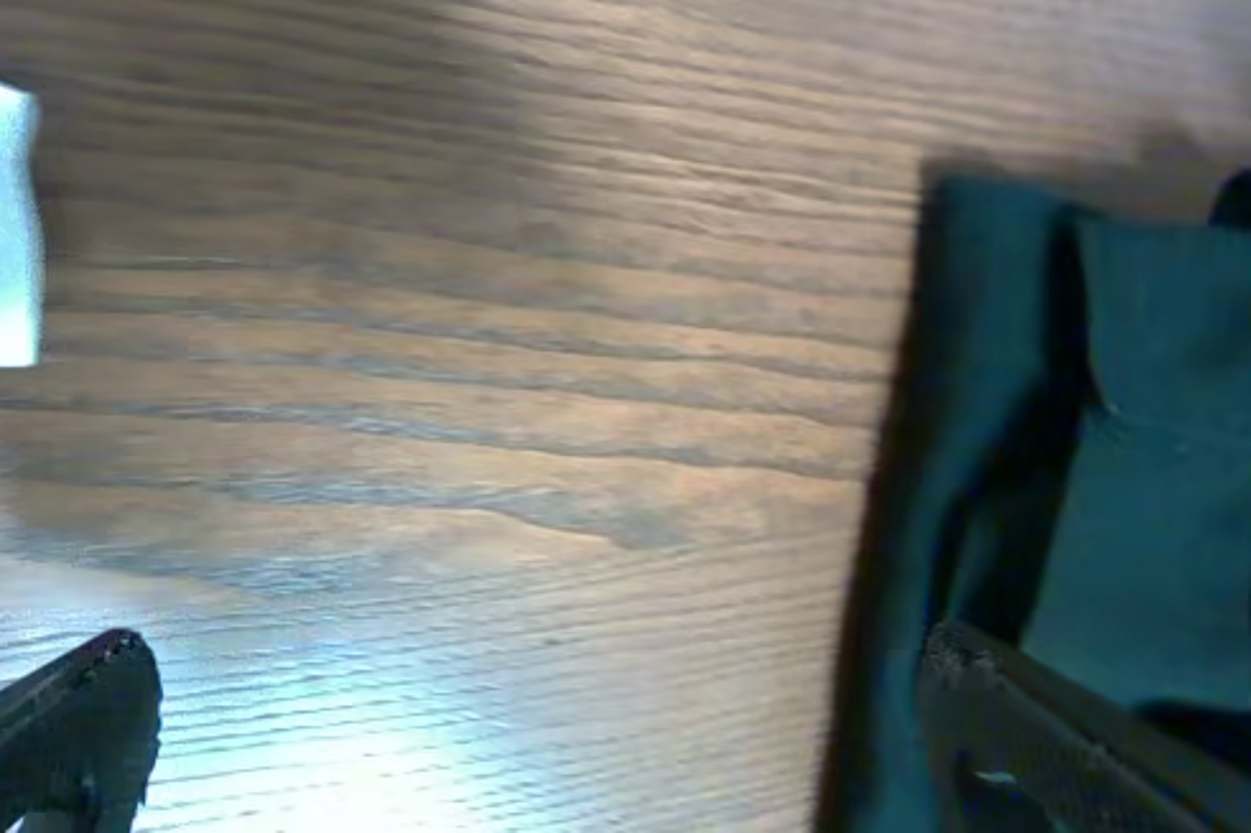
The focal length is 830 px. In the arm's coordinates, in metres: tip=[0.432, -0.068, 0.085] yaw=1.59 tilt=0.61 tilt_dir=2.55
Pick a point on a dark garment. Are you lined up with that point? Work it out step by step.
Dark garment: at (1127, 454)
Spot straight below the gripper: (354, 538)
Gap right in the image ≈ 0.180 m
Gap up in the image ≈ 0.020 m
Image right, in the arm's axes = (cos(yaw), sin(yaw)) = (cos(1.59), sin(1.59)) = (-0.019, 1.000)
Image up, in the arm's axes = (-sin(yaw), cos(yaw)) = (-1.000, -0.019)
Move = gap right × image right + gap up × image up = 0.180 × (-0.019, 1.000) + 0.020 × (-1.000, -0.019) = (-0.023, 0.180) m
Goal = tip + move = (0.432, -0.068) + (-0.023, 0.180) = (0.409, 0.112) m
Length of the move = √((-0.023)² + 0.180²) = 0.181 m
Lined up (within 0.02 m)? 0.181 ≥ 0.02, so no
